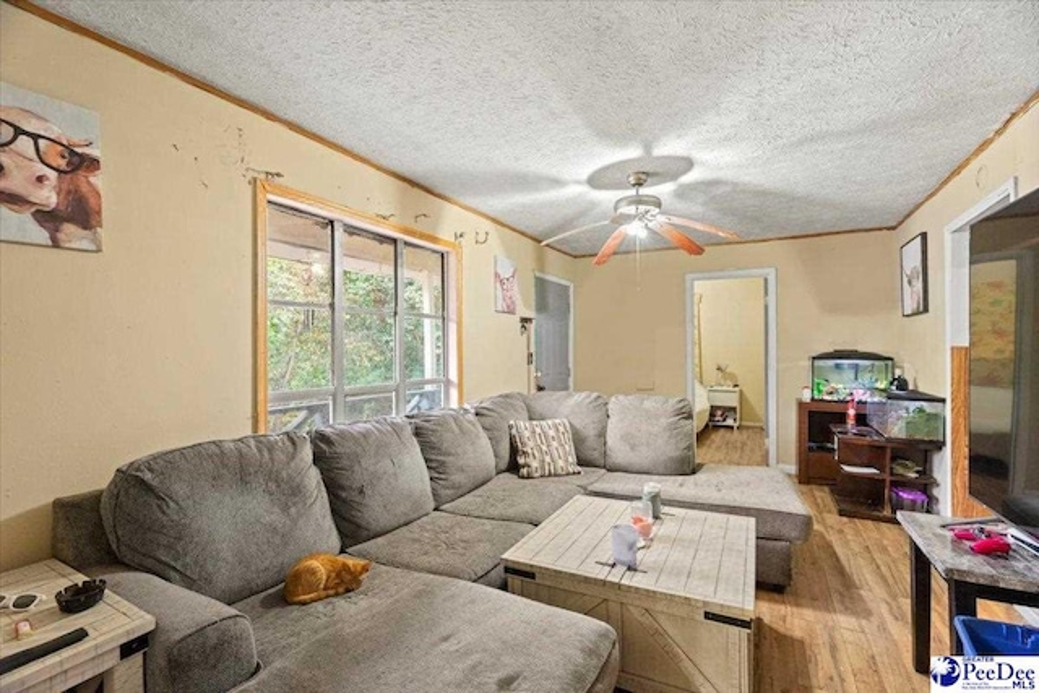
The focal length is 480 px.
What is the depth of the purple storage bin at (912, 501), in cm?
352.3
